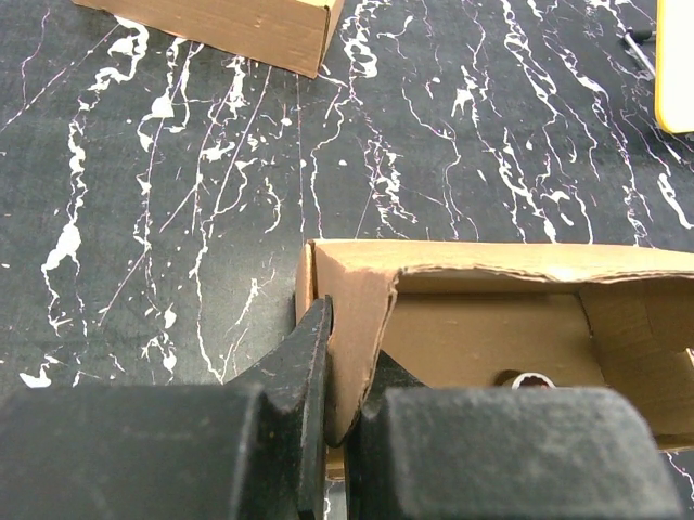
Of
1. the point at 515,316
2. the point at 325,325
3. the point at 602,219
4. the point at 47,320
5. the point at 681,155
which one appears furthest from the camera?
the point at 681,155

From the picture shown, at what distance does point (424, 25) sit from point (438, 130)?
124 millimetres

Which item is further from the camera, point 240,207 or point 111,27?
point 111,27

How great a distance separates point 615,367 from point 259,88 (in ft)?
0.940

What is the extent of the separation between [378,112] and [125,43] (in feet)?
0.601

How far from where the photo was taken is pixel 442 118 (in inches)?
12.71

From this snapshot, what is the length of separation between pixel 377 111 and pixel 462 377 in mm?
195

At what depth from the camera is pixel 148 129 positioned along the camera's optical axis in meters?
0.263

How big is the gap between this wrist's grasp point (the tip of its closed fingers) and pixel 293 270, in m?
0.097

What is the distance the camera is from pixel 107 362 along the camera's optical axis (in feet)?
0.658

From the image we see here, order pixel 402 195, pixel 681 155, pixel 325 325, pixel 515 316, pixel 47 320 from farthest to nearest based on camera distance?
pixel 681 155, pixel 402 195, pixel 515 316, pixel 47 320, pixel 325 325

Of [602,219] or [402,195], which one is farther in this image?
[602,219]

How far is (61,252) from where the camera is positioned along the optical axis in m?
0.219

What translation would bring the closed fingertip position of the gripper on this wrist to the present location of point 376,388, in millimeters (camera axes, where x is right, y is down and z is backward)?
(9, 4, 70)

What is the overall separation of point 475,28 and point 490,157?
15.5 cm

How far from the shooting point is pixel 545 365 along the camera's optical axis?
0.806 feet

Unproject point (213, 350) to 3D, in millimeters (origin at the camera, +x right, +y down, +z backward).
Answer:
(-63, 44, -213)

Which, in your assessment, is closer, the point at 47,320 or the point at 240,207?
the point at 47,320

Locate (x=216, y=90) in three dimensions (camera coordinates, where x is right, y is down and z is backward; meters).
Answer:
(-0.084, -0.118, -0.289)

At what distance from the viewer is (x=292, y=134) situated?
285 millimetres

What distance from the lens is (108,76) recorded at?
276mm

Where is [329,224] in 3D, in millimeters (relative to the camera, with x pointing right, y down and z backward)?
(-6, -23, -260)

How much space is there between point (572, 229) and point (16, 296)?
0.340 meters

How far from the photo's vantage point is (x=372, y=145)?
0.296 meters

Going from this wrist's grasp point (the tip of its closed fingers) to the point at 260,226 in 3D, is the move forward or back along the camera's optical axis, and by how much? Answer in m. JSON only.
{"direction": "forward", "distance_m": 0.100}

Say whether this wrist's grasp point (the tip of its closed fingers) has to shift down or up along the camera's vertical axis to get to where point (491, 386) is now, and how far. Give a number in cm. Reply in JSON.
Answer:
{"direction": "down", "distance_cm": 5.0}

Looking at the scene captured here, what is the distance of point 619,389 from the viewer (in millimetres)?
236
